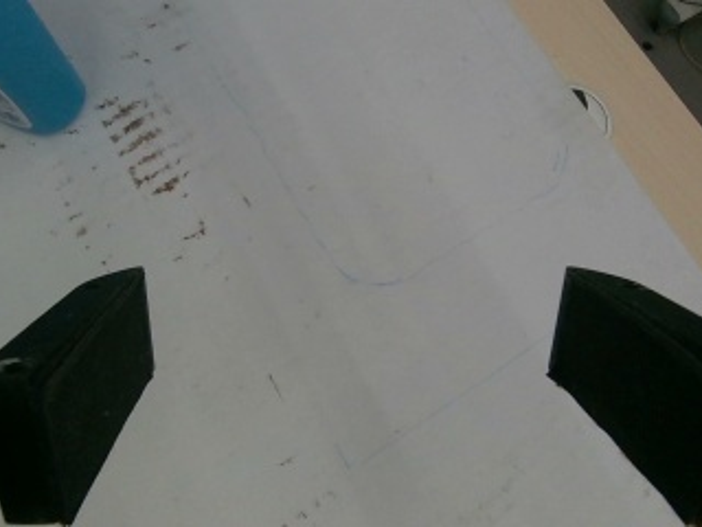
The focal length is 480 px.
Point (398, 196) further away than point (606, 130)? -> no
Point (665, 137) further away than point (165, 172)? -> yes
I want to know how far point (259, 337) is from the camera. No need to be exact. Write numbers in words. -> twenty-six centimetres
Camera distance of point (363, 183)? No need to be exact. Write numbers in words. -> twenty-nine centimetres
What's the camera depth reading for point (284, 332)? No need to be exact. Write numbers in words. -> twenty-six centimetres
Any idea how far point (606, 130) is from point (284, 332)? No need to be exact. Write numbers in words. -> twenty-six centimetres
